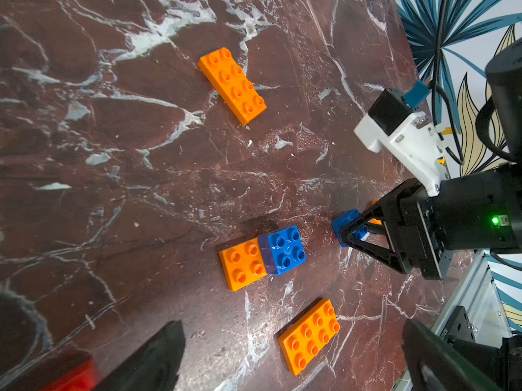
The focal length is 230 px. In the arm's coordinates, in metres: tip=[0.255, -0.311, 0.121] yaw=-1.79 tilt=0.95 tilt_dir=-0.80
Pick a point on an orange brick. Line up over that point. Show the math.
Orange brick: at (224, 73)
Where the gripper would land: (208, 302)
Error right in the image ≈ -0.011 m (as if seen from straight overhead; perspective puts the point's pixel right of the landing spot)
Error up in the image ≈ 0.186 m
Image right, in the arm's axes = (cos(yaw), sin(yaw)) = (cos(-1.79), sin(-1.79)) = (-0.217, -0.976)
Image up, in the arm's axes = (-sin(yaw), cos(yaw)) = (0.976, -0.217)
Move = error right · image right + error up · image up = -0.011 · (-0.217, -0.976) + 0.186 · (0.976, -0.217) = (0.184, -0.030) m
Goal = tip + move = (0.255, -0.311) + (0.184, -0.030) = (0.439, -0.341) m
Length of the move = √(0.184² + (-0.030)²) = 0.186 m
Already lined up (within 0.02 m)? 0.186 ≥ 0.02, so no
